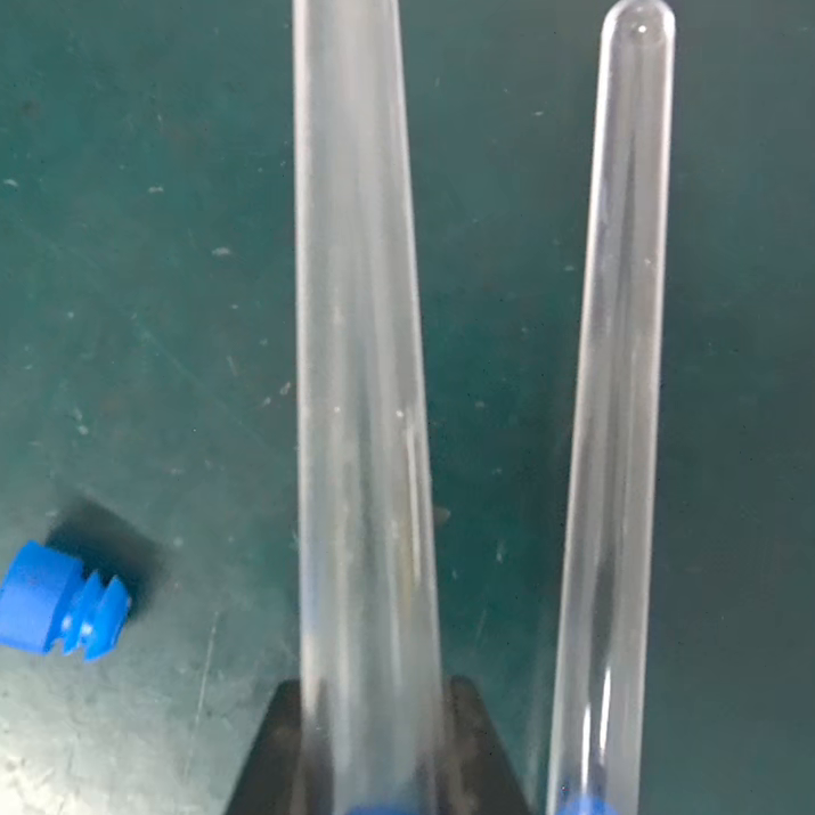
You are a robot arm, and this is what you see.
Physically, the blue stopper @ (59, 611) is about 2.1 cm in length.
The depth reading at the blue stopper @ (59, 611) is 13.2 cm.
